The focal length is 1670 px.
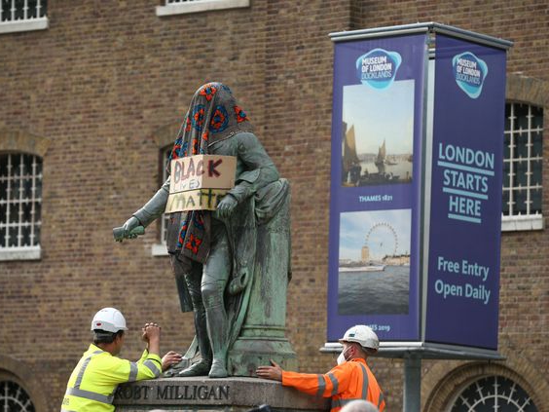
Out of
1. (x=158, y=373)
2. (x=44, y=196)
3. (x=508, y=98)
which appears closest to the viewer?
(x=158, y=373)

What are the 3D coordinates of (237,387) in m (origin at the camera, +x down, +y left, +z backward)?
(1.21, 0.25, -11.15)

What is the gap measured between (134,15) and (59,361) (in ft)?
17.5

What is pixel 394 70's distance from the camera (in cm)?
1731

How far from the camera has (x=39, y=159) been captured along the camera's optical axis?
2591cm

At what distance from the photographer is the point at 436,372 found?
21.7 meters

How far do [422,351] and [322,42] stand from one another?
7452 millimetres

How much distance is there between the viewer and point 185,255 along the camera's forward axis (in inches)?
463

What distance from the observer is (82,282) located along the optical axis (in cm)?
2500

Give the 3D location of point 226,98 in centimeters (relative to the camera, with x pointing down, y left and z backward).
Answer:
(-77, 35, -1204)

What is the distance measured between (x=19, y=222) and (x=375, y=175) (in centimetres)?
996

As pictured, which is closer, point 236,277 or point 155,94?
point 236,277

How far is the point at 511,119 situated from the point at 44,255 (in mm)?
7782

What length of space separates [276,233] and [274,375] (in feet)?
3.83

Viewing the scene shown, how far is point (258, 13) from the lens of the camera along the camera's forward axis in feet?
78.8

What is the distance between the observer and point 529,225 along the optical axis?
69.3 feet

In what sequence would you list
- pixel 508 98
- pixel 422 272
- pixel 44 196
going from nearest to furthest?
1. pixel 422 272
2. pixel 508 98
3. pixel 44 196

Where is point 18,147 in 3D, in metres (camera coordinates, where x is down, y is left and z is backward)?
(-0.90, 3.97, -25.76)

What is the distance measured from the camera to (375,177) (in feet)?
56.4

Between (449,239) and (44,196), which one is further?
(44,196)

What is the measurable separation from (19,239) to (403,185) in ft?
33.7

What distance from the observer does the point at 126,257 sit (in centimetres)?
2472

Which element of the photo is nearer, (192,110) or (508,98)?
(192,110)
